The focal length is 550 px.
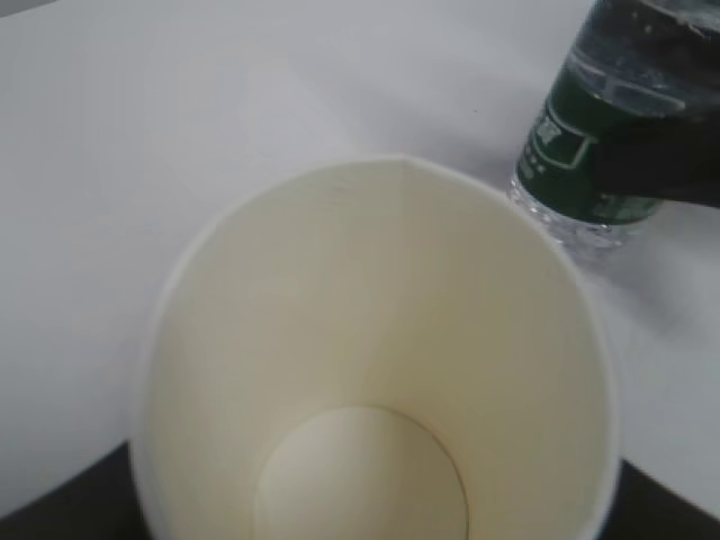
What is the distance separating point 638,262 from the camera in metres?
0.259

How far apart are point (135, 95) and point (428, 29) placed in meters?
0.197

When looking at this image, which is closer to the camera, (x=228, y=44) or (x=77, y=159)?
(x=77, y=159)

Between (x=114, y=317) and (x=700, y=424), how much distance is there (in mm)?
228

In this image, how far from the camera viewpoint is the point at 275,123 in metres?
0.305

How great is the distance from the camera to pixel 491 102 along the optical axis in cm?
33.2

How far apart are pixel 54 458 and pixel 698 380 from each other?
0.238 m

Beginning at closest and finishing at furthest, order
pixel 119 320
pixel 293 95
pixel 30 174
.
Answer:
pixel 119 320, pixel 30 174, pixel 293 95

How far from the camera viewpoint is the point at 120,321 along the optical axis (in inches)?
8.63

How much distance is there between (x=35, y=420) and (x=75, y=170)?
12.8 cm

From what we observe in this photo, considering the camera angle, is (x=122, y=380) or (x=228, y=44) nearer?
(x=122, y=380)

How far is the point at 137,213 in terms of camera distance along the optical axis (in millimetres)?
256

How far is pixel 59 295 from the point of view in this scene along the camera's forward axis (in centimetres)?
22.5

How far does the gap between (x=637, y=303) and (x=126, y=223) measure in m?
0.230

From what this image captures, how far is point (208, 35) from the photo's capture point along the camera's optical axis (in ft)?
1.171

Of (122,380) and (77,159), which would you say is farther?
(77,159)

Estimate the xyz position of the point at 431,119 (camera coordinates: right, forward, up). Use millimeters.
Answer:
(41, 317, 76)

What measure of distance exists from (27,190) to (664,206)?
31.1 cm

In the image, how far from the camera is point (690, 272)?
0.846ft

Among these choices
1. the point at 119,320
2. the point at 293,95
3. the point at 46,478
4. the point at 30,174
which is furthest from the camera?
the point at 293,95

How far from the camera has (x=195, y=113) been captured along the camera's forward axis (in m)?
0.306

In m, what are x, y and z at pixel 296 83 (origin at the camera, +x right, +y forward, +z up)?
(-0.038, 0.330, 0.100)

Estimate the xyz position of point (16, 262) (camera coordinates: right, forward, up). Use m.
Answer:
(-0.144, 0.233, -0.005)
